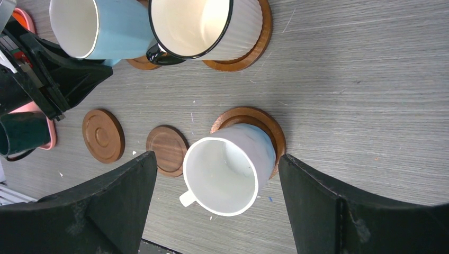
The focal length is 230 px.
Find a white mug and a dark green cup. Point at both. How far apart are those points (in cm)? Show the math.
White mug: at (230, 159), depth ≈ 32.8 cm
Dark green cup: at (24, 126), depth ≈ 48.2 cm
Offset across the image ≈ 43.6 cm
Depth offset = 48.2 - 32.8 = 15.4 cm
Distance = √(offset across the image² + depth offset²) = √(43.6² + 15.4²) = 46.2 cm
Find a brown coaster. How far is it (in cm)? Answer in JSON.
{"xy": [242, 115], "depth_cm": 30.7}
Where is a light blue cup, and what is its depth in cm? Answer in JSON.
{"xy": [101, 28], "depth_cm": 23.8}
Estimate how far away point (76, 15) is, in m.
0.27
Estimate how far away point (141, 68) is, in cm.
36.3
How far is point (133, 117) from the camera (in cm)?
40.8
